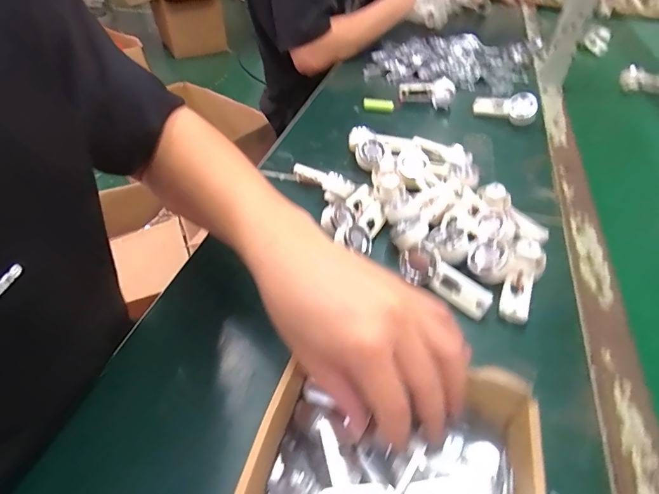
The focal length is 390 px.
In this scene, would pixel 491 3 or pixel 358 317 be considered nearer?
pixel 358 317

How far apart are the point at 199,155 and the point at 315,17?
1.776ft

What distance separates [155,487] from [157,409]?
6.1 cm

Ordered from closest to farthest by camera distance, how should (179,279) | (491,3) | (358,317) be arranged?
(358,317) → (179,279) → (491,3)

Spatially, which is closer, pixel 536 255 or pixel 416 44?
pixel 536 255

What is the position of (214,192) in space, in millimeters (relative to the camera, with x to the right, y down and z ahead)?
(-93, -44, 314)

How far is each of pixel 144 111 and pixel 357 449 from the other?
31.3cm

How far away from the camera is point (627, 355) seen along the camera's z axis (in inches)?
13.10

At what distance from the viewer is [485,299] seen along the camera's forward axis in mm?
359

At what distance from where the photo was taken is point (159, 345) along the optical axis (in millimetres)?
375

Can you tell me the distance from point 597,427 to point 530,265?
15.4cm

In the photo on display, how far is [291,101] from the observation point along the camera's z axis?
36.77 inches

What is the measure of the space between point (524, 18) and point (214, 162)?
106.1 cm

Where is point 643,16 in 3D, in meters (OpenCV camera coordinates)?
(0.822, -0.603, 1.019)

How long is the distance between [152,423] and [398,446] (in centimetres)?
21.8

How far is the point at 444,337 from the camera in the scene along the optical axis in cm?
25.7

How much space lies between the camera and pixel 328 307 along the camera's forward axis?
0.242m

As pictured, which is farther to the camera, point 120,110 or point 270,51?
point 270,51

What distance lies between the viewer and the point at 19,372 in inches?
11.08

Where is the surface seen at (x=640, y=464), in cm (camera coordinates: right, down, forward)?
(22.2, 15.5, 27.8)

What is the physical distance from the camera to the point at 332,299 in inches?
9.61

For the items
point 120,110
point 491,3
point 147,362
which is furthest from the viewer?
point 491,3

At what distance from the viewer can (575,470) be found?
0.283 m
